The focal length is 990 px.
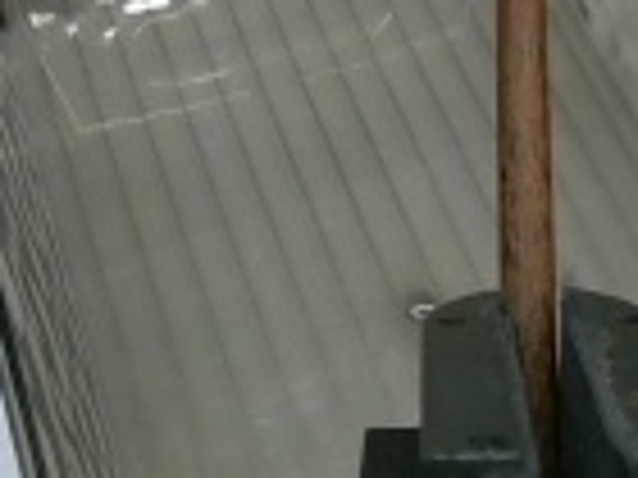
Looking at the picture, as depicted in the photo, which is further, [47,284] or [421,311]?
[421,311]

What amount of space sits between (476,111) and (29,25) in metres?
0.121

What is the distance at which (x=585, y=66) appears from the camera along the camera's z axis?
264mm

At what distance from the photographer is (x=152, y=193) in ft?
0.825

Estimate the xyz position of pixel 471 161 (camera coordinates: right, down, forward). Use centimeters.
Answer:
(3.9, -2.0, 25.2)

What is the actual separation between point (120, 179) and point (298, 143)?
45mm

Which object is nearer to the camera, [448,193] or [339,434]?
[339,434]

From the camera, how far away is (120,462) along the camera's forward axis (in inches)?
8.55

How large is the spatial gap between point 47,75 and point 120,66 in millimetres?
18

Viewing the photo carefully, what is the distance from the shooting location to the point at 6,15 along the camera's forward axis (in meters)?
0.280

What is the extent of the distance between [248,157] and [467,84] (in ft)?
0.201

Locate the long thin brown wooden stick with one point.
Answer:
[526, 102]

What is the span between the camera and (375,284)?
0.774 ft

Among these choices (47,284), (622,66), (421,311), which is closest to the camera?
(47,284)

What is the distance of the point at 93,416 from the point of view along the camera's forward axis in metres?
0.209

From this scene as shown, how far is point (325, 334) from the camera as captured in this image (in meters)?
0.230

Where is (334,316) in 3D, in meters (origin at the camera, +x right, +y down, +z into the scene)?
(0.004, 0.018, 0.232)

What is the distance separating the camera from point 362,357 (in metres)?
0.227
